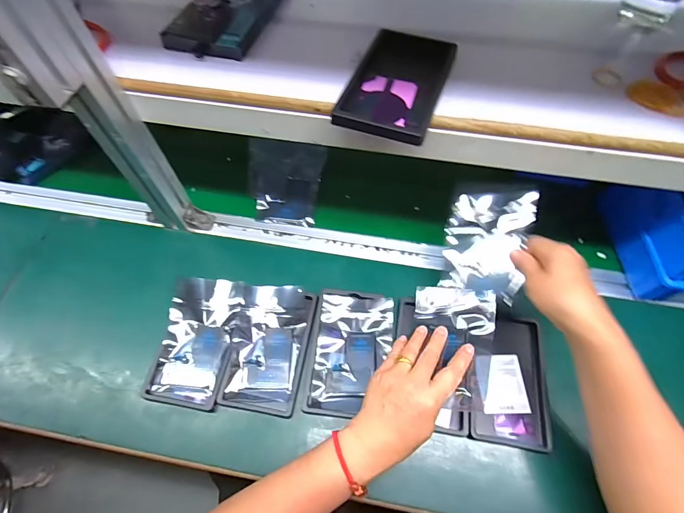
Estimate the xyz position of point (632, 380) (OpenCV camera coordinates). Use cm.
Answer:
(26.3, 11.3, 32.0)

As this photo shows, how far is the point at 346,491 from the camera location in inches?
13.37

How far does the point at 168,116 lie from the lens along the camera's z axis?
42.0cm

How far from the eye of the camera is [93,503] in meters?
1.052

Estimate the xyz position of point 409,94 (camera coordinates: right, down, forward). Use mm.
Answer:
(71, -169, 369)

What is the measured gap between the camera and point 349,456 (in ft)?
1.125

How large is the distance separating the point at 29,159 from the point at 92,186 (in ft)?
0.326

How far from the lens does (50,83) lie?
313mm

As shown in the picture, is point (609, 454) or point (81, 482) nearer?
point (609, 454)

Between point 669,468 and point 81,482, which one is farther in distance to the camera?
point 81,482

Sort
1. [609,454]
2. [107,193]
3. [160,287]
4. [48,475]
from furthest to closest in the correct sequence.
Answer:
1. [48,475]
2. [107,193]
3. [160,287]
4. [609,454]

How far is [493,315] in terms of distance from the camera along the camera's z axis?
1.359 feet

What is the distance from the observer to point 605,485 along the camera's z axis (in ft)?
1.109

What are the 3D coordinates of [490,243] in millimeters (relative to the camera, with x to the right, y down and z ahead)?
(184, -16, 439)

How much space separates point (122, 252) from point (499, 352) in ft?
1.859

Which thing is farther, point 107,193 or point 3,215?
point 107,193

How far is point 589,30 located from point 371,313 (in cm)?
46.8

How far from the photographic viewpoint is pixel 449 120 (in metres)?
0.357

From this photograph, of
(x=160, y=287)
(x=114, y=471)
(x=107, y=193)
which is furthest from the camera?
(x=114, y=471)

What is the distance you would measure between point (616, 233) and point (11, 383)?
84.9 cm

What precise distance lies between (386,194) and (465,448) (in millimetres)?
374

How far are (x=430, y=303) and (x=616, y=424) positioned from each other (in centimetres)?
21.1

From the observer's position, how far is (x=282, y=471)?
34.7cm
